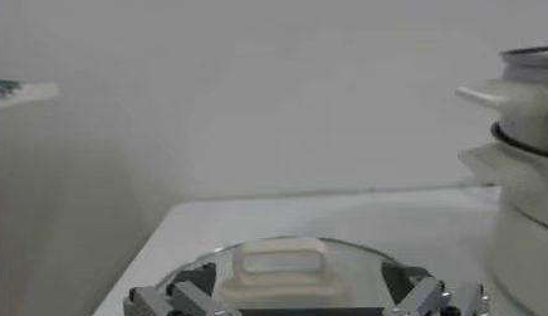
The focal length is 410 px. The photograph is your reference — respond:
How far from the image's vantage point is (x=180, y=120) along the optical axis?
66.2 centimetres

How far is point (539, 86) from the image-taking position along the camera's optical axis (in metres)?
0.306

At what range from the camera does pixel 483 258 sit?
44.9cm

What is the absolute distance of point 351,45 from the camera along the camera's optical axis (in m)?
0.620

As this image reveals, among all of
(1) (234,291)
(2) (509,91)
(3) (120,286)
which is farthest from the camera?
(3) (120,286)

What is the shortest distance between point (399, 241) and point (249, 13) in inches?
15.11

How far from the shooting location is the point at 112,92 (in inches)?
25.77

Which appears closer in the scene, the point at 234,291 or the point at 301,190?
the point at 234,291

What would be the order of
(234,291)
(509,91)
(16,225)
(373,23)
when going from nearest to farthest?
(509,91) < (234,291) < (373,23) < (16,225)

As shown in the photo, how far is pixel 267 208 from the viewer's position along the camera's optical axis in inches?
24.97

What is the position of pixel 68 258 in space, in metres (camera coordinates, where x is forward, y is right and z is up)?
(0.734, -0.368, -0.180)

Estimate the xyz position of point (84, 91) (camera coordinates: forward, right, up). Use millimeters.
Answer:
(656, -298, 105)

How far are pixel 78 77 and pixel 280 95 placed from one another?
0.317m

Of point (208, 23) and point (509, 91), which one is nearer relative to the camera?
point (509, 91)

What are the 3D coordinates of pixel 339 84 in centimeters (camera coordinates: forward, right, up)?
(63.6, 10.1, 11.1)

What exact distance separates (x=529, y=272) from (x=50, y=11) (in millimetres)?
696

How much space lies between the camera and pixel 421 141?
653 millimetres

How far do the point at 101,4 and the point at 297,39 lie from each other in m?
0.296

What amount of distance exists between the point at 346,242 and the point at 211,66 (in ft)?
1.092

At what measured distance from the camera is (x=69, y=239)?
2.376 feet

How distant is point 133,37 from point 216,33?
0.416ft

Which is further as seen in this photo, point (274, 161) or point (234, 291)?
point (274, 161)

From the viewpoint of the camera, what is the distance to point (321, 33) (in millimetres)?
617
